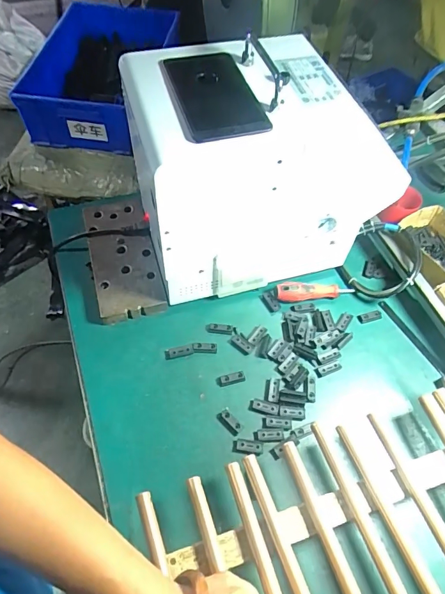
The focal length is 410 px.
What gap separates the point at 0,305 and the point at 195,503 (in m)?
1.47

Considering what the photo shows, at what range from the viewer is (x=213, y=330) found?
0.63 m

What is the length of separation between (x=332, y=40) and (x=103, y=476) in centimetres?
113.7

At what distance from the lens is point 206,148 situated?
43.5cm

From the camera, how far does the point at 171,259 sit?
544 mm

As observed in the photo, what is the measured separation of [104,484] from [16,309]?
131.1 centimetres

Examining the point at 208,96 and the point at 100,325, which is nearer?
the point at 208,96

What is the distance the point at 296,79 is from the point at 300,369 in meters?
0.38

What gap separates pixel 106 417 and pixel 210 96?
0.43 metres

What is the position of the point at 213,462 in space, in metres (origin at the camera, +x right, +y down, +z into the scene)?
(-0.012, 0.213, 0.528)

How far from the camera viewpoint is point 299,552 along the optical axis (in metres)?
0.48

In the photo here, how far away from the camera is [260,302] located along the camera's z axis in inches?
26.22

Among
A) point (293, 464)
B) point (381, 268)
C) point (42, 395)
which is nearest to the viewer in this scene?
point (293, 464)

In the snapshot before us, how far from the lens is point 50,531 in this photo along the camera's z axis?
32.8 centimetres

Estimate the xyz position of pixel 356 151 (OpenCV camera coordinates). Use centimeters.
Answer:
(17.3, -18.8, 53.0)

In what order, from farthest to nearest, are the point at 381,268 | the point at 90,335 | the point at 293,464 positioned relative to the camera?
the point at 381,268
the point at 90,335
the point at 293,464

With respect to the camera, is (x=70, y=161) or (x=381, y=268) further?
(x=70, y=161)

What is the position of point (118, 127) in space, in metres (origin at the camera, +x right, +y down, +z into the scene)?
(-0.278, -0.453, 1.095)

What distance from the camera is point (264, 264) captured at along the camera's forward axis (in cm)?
61.8

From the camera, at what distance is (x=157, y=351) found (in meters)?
0.61

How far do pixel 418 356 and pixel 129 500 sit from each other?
1.511 feet

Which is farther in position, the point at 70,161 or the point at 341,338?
the point at 70,161

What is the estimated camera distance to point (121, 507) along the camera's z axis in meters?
0.51
